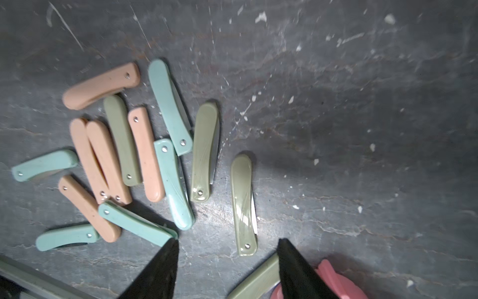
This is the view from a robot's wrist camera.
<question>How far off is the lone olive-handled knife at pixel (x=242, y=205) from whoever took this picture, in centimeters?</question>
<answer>~18.2 centimeters</answer>
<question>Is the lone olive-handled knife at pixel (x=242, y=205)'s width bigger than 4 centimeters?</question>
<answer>no</answer>
